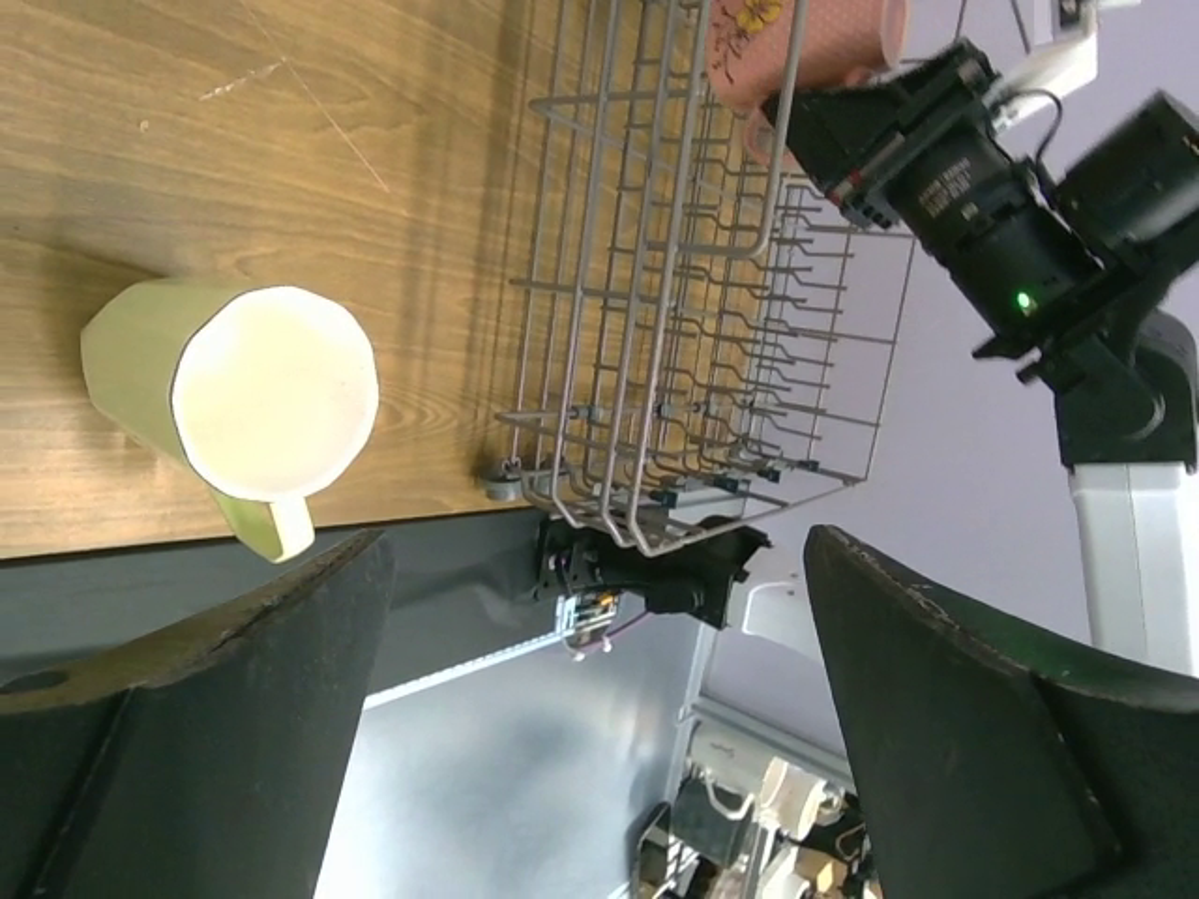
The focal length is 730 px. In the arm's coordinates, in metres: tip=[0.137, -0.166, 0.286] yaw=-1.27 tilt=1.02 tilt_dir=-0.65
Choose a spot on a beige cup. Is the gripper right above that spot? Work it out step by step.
Beige cup: at (244, 383)
Where the gripper would land: (106, 363)
Offset right in the picture ~ 0.041 m
Offset up in the picture ~ -0.013 m
Picture right, in the arm's axes = (cos(yaw), sin(yaw)) = (cos(-1.27), sin(-1.27)) = (0.296, -0.955)
Picture up, in the arm's axes = (-sin(yaw), cos(yaw)) = (0.955, 0.296)
Move = offset right * picture right + offset up * picture up = 0.041 * (0.296, -0.955) + (-0.013) * (0.955, 0.296) = (0.000, -0.043) m
Target = tip + move = (0.137, -0.166) + (0.000, -0.043) = (0.137, -0.209) m
Distance to move = sqrt(0.000**2 + (-0.043)**2) = 0.043 m
Lined up (within 0.02 m)? 0.043 >= 0.02, so no
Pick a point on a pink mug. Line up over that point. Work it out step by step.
Pink mug: at (851, 45)
Where the gripper would land: (106, 363)
Offset right in the picture ~ 0.349 m
Offset up in the picture ~ 0.134 m
Picture right, in the arm's axes = (cos(yaw), sin(yaw)) = (cos(-1.27), sin(-1.27)) = (0.296, -0.955)
Picture up, in the arm's axes = (-sin(yaw), cos(yaw)) = (0.955, 0.296)
Move = offset right * picture right + offset up * picture up = 0.349 * (0.296, -0.955) + 0.134 * (0.955, 0.296) = (0.231, -0.294) m
Target = tip + move = (0.137, -0.166) + (0.231, -0.294) = (0.368, -0.460) m
Distance to move = sqrt(0.231**2 + (-0.294)**2) = 0.374 m
Lined up before the move (within 0.02 m)? 0.374 >= 0.02, so no
